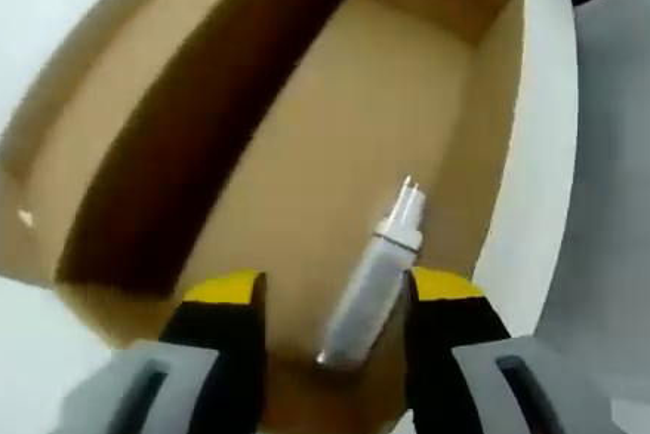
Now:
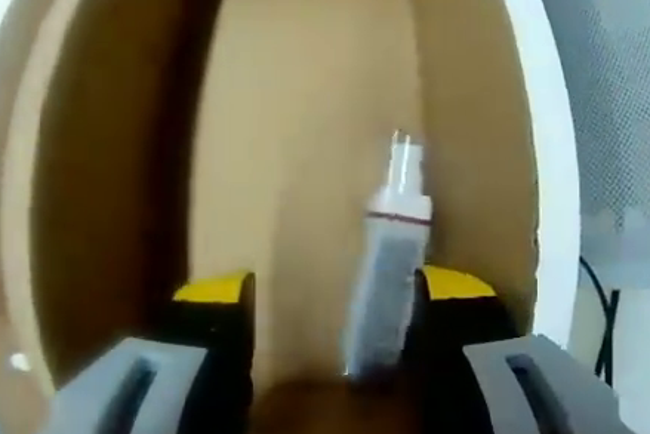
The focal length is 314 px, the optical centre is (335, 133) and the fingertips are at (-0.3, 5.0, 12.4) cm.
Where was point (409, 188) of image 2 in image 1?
[408, 223]
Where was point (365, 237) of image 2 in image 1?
[363, 251]
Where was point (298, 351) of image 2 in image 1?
[279, 327]
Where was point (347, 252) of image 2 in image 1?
[345, 260]
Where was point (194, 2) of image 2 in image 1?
[300, 22]
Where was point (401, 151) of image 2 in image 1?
[409, 193]
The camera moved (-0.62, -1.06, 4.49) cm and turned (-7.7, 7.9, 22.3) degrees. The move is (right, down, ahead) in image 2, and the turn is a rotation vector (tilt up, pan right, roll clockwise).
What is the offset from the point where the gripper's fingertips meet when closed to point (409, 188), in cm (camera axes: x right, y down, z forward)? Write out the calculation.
Match in image 1: (408, 223)
Lens distortion: small
Corrected for the turn = (408, 223) rotated by (7.7, -7.9, -22.3) degrees = (383, 154)
Parallax in y = 154 - 188 = -34 px
Pixels from centre = 154 - 133 = 21 px
Depth = (focal length * move down - pixels from centre * move ahead) / parallax = (314 * (-1.06) - 21 * 4.49) / (-34) = (-332.84 - 94.29) / (-34) = -427.13 / (-34) = 12.6 cm
Right of the camera ≈ 3.1 cm
Down from the camera ≈ 2.3 cm
Offset = (right, down, depth) - fingertips = (3.1, 2.3, 12.6) - (-0.3, 5.0, 12.4) = (3.4, -2.7, 0.2) cm
Between the fingers? no
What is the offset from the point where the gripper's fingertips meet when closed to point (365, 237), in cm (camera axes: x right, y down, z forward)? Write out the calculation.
Match in image 1: (363, 251)
Lens distortion: small
Corrected for the turn = (363, 251) rotated by (7.7, -7.9, -22.3) degrees = (353, 195)
Parallax in y = 195 - 237 = -42 px
Pixels from centre = 195 - 133 = 62 px
Depth = (focal length * move down - pixels from centre * move ahead) / parallax = (314 * (-1.06) - 62 * 4.49) / (-42) = (-332.84 - 278.38) / (-42) = -611.22 / (-42) = 14.6 cm
Right of the camera ≈ 1.5 cm
Down from the camera ≈ 5.0 cm
Offset = (right, down, depth) - fingertips = (1.5, 5.0, 14.6) - (-0.3, 5.0, 12.4) = (1.8, 0.0, 2.2) cm
Between the fingers? no
